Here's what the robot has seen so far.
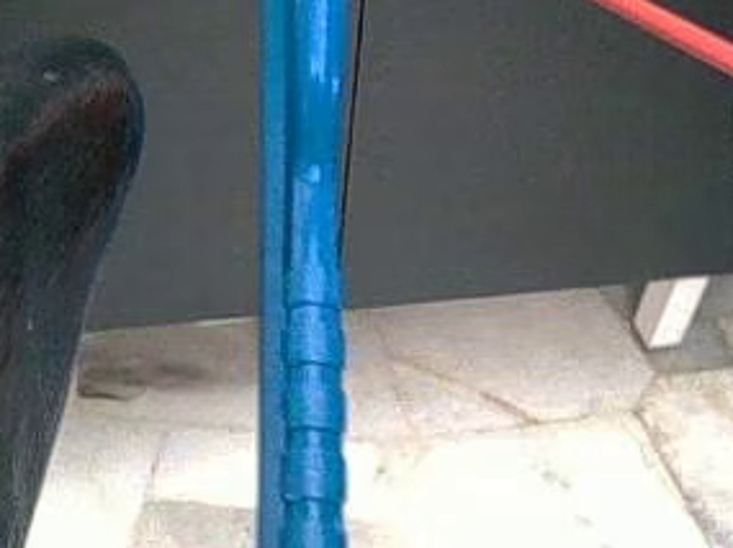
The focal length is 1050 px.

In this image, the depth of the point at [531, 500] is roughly 98.4 centimeters.
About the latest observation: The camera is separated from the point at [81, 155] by 8.6 centimeters.
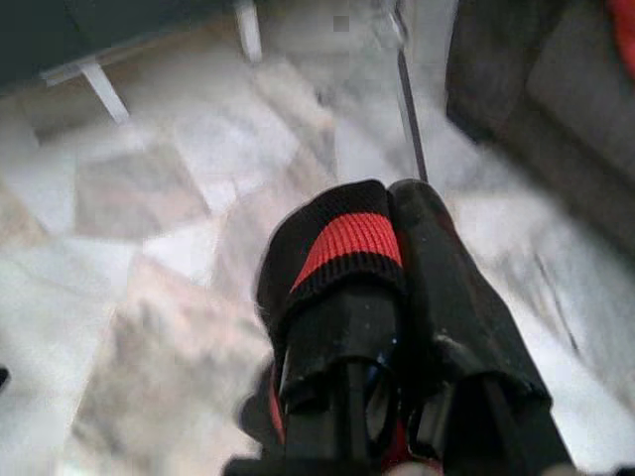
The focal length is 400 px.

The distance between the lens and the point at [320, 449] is 6.4 centimeters.
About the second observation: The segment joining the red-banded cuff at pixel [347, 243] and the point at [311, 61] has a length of 112.5 centimeters.
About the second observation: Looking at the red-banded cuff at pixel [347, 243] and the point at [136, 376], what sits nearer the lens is the red-banded cuff at pixel [347, 243].
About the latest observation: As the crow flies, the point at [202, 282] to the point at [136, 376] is 19.9 centimeters.
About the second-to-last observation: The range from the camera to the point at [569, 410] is 106.0 centimeters.
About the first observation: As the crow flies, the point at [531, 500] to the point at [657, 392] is 19.4 centimeters.
